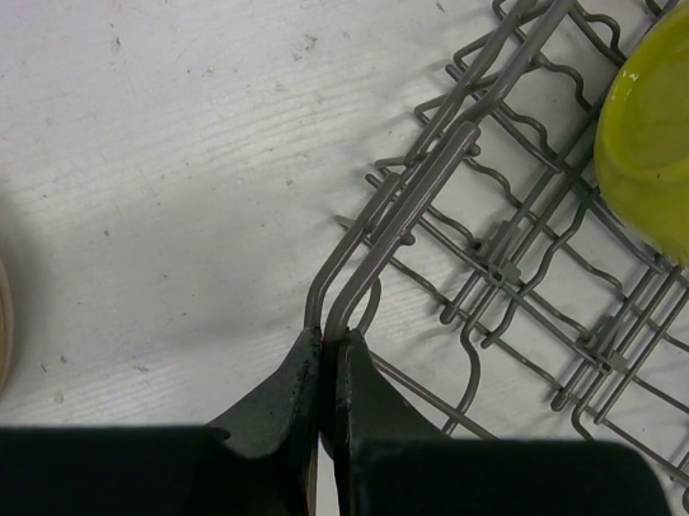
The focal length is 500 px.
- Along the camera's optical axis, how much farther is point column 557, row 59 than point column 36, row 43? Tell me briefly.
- by 4.4 centimeters
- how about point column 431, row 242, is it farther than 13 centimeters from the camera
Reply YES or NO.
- YES
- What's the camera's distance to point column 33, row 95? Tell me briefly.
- Roughly 18.8 centimeters.
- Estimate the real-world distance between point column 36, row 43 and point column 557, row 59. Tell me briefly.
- roughly 21.7 centimeters
